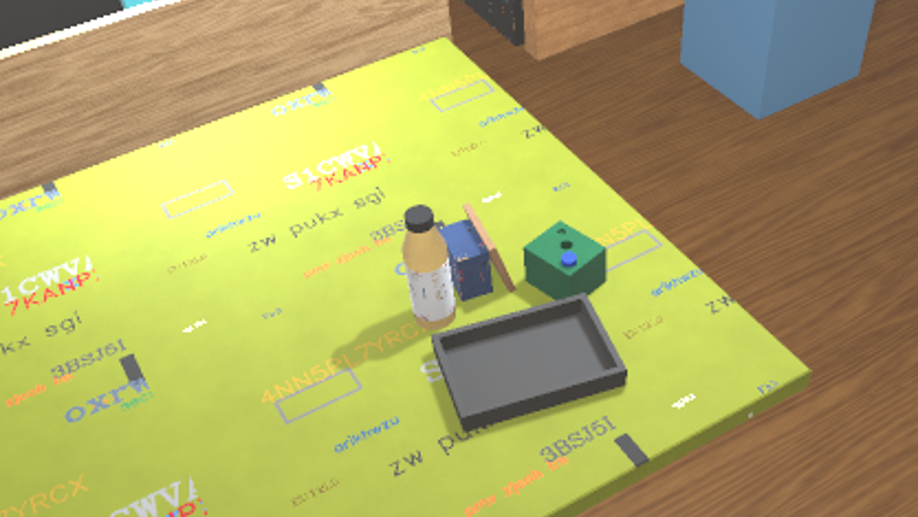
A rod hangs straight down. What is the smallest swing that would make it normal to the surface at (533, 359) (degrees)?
0

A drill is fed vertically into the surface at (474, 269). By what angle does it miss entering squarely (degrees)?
89

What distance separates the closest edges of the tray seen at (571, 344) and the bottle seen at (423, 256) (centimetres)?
3

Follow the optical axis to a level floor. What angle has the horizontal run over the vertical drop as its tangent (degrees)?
47

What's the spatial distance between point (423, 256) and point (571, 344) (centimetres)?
19

